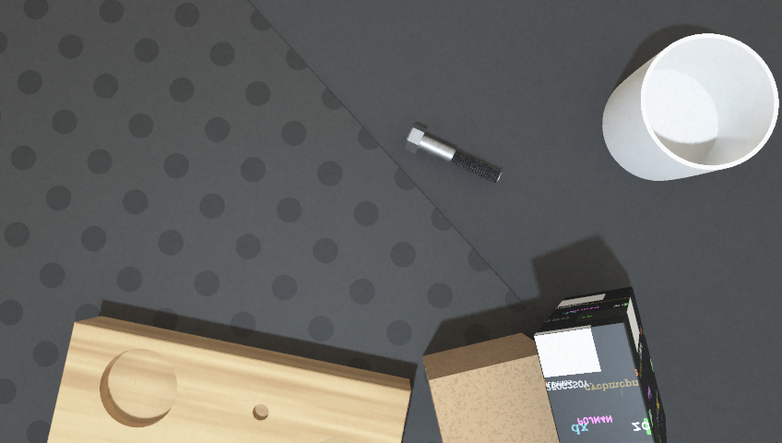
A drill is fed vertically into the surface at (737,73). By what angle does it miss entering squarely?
89 degrees
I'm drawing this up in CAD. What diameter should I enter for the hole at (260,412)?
8 mm
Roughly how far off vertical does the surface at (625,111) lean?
1 degree
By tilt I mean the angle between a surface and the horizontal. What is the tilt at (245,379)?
0 degrees
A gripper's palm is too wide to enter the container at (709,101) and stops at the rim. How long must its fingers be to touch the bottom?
42 mm
